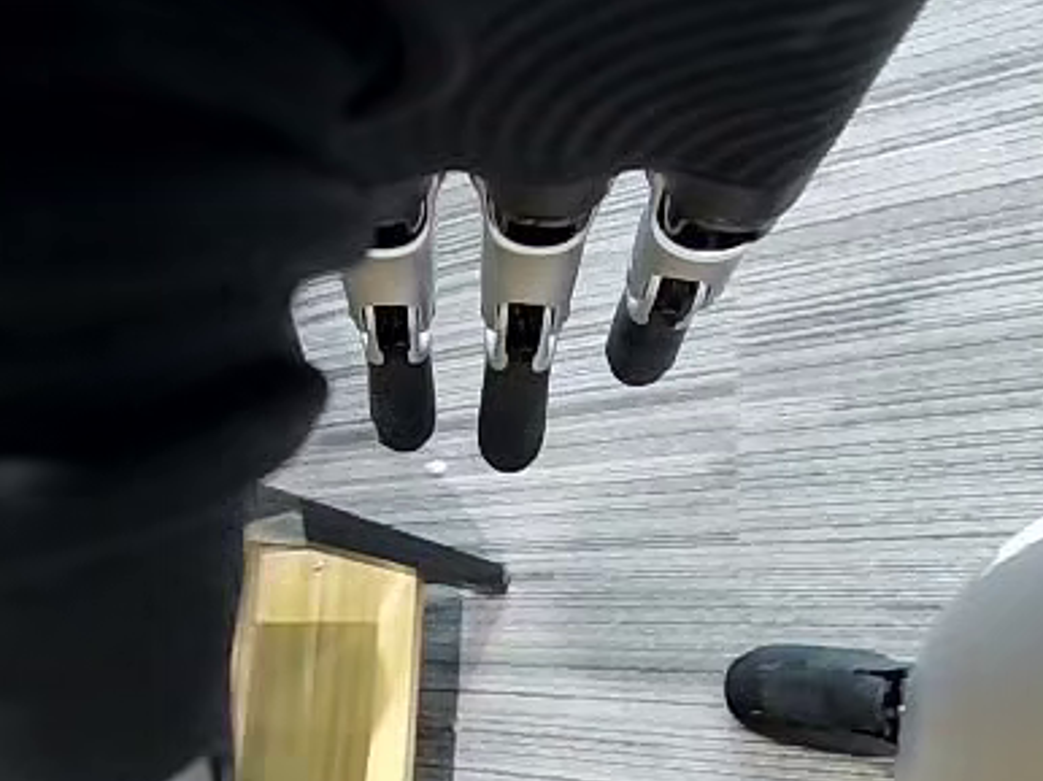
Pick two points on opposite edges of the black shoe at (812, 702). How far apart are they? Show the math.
Physical span ≈ 6.3 cm
Opposite edges: (806, 745), (822, 646)
Apparent span = √((822 - 806)² + (745 - 646)²) = 100 px
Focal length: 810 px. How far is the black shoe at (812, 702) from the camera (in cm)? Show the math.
Depth = focal length × physical span / apparent span = 810 × 6.3 / 100 = 51.0 cm
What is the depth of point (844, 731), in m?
0.492
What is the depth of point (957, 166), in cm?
55.0
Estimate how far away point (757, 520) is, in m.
0.566
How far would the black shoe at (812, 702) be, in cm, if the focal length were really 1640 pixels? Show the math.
Depth = focal length × physical span / apparent span = 1640 × 6.3 / 100 = 103.3 cm
